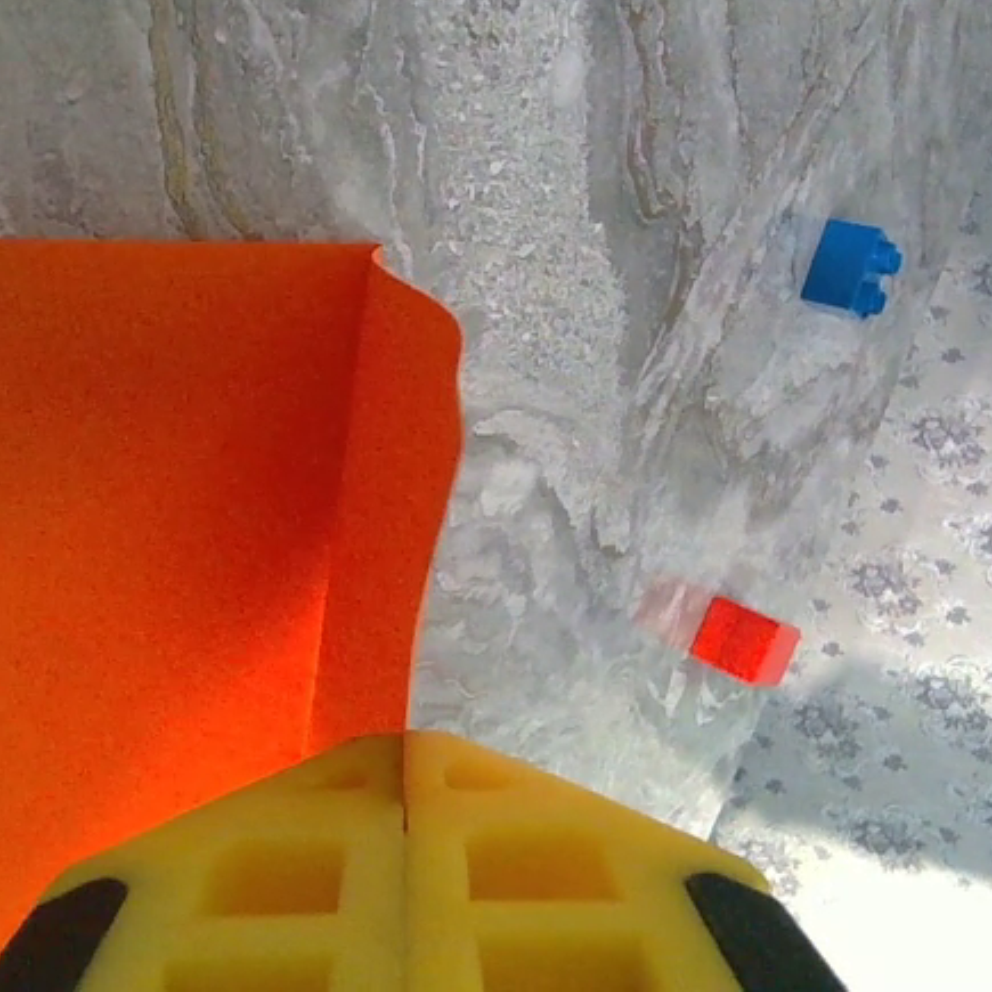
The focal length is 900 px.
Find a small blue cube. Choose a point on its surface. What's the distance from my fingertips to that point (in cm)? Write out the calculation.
Where the fingertips would meet: pixel (397, 782), depth: about 9.3 cm
Small blue cube: pixel (858, 256), depth: about 33.4 cm
Ahead = object depth - fingertip depth = 33.4 - 9.3 = 24.1 cm
Right of the fingertips: about 17.7 cm
Down from the fingertips: about -10.6 cm
Distance = sqrt(ahead^2 + right^2 + down^2) = sqrt(24.1^2 + 17.7^2 + (-10.6)^2) = 31.7 cm
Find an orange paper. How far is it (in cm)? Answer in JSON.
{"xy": [78, 514], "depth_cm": 11.9}
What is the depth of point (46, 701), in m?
0.126
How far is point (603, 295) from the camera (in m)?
0.222
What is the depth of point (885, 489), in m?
0.640
